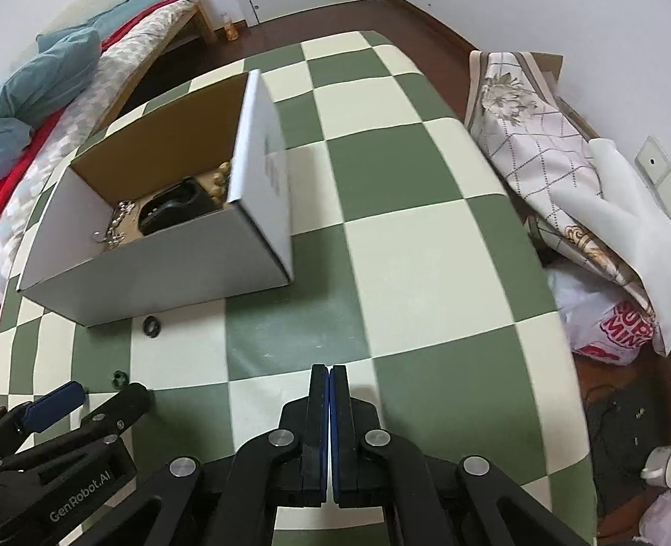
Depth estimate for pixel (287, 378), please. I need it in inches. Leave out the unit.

5.8

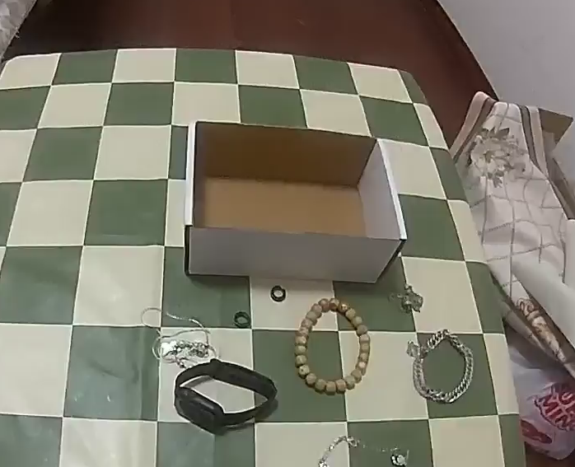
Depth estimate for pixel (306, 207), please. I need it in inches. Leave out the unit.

19.7

